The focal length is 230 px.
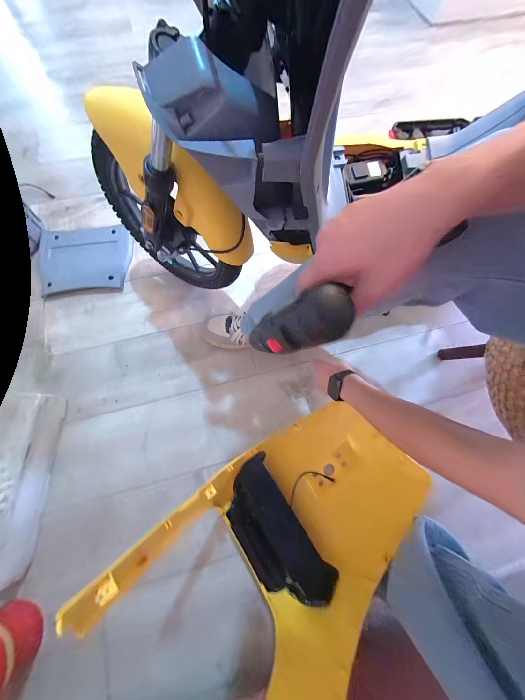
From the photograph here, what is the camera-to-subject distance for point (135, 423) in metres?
0.613

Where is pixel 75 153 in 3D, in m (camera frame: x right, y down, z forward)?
(-0.758, -0.796, 0.934)

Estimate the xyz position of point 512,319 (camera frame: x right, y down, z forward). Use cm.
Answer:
(34.7, -4.3, 32.0)

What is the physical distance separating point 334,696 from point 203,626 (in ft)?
0.941

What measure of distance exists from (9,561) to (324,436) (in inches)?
29.69

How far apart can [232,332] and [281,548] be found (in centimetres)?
49.5

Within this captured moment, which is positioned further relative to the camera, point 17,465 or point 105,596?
point 17,465

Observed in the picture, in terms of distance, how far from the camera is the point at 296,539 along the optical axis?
494mm

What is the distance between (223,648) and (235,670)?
37mm

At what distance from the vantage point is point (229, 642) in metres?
0.452

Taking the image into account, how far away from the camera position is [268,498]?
20.94 inches

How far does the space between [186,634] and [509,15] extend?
3206 mm

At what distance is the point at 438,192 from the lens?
0.167 m

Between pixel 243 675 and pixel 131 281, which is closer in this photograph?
pixel 243 675

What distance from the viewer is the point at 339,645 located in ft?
1.218

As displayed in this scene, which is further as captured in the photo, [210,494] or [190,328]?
[190,328]

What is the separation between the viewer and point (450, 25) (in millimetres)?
1304

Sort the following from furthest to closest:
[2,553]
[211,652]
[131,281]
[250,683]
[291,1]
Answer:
[131,281]
[2,553]
[211,652]
[250,683]
[291,1]

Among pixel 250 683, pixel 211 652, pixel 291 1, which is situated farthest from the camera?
pixel 211 652

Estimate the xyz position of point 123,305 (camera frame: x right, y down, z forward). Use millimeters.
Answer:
(-422, -136, 697)

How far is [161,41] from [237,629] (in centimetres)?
89.4

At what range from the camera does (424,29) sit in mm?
1271

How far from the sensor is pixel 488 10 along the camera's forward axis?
1.336m
